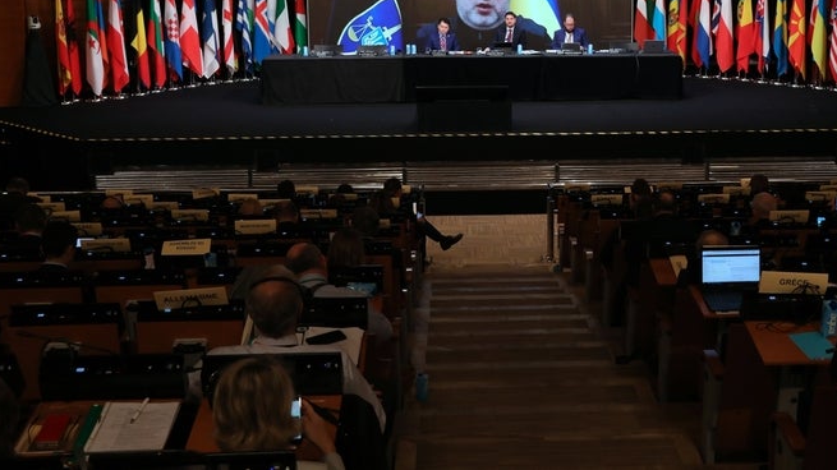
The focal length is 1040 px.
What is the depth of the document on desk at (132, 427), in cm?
349.8
